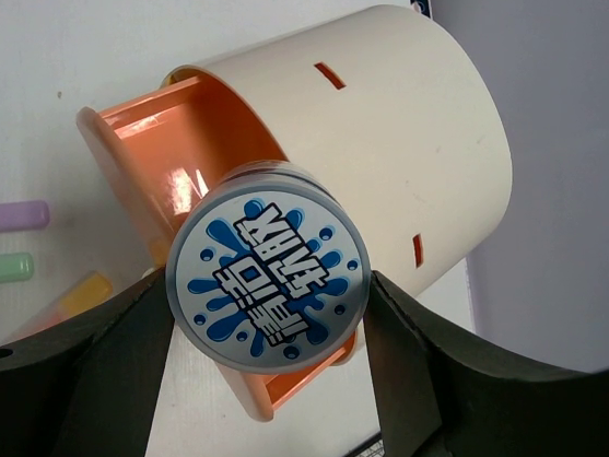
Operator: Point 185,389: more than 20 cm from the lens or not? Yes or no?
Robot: Yes
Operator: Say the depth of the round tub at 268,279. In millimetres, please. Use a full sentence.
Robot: The round tub at 268,279 has a depth from the camera of 130 mm.
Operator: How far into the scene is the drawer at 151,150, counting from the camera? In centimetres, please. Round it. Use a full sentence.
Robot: The distance from the camera to the drawer at 151,150 is 25 cm.
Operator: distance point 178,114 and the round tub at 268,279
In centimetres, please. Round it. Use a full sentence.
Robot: The direct distance between point 178,114 and the round tub at 268,279 works out to 16 cm.
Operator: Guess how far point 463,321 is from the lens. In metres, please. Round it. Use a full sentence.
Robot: The depth of point 463,321 is 0.59 m.
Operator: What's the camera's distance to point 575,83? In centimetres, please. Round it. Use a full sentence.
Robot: Seen from the camera, point 575,83 lies at a depth of 48 cm.
